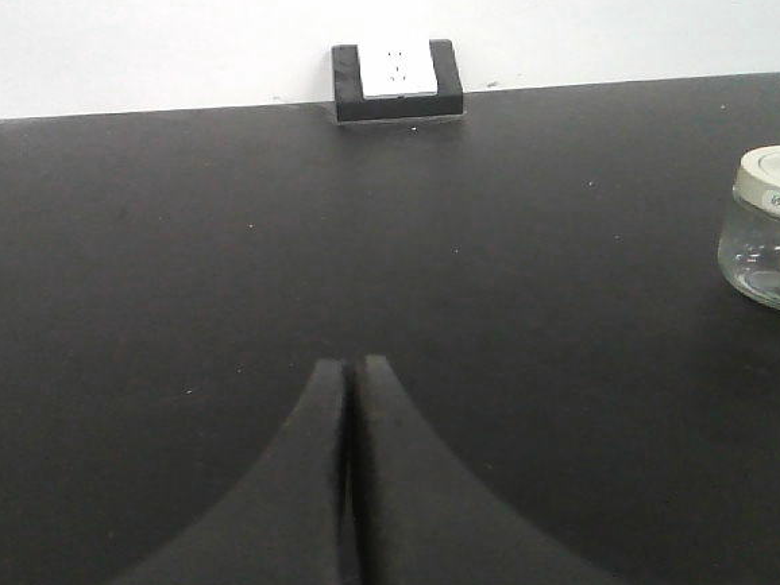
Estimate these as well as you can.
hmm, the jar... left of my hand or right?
right
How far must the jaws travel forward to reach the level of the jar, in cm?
25.2 cm
